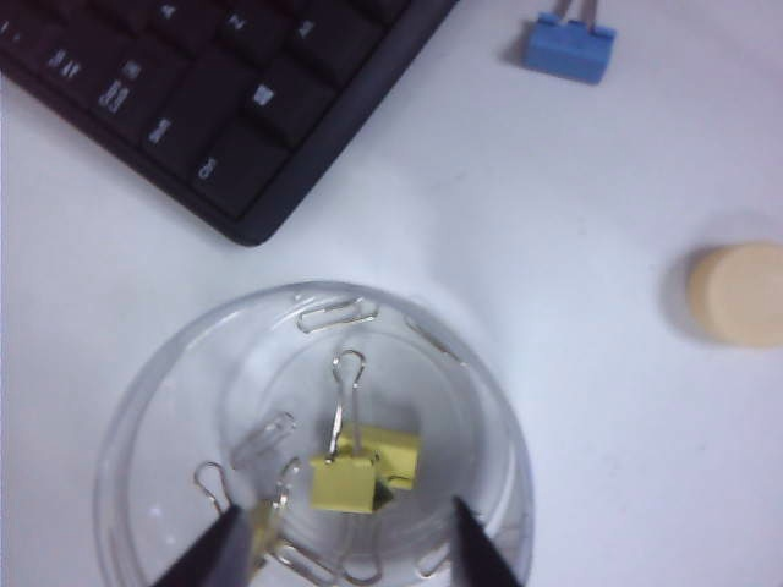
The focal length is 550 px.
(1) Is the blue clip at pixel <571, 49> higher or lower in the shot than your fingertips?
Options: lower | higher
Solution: higher
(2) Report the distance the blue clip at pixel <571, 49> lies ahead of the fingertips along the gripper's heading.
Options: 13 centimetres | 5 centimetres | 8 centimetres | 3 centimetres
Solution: 13 centimetres
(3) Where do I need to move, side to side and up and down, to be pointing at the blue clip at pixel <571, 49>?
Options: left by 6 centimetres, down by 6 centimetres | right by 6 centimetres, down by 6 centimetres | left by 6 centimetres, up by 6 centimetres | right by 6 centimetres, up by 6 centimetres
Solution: right by 6 centimetres, up by 6 centimetres
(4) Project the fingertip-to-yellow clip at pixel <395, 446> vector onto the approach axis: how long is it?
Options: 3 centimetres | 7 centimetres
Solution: 7 centimetres
